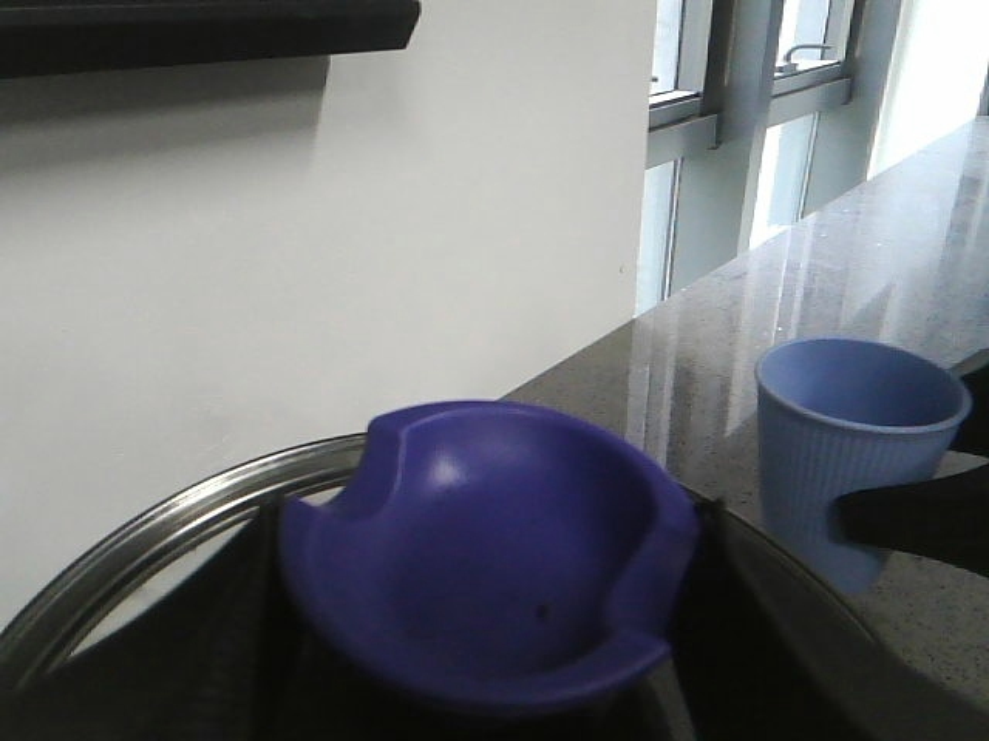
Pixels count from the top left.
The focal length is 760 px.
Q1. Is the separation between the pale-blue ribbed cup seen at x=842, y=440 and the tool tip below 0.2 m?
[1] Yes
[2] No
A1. [2]

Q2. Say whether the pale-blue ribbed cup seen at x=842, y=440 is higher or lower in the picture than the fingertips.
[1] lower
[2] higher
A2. [2]

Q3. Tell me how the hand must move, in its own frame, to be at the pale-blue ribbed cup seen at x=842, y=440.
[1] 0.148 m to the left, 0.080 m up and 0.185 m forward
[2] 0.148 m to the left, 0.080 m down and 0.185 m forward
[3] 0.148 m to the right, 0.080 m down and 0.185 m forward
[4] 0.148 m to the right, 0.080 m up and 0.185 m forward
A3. [3]

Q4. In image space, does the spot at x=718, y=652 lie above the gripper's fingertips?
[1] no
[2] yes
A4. [1]

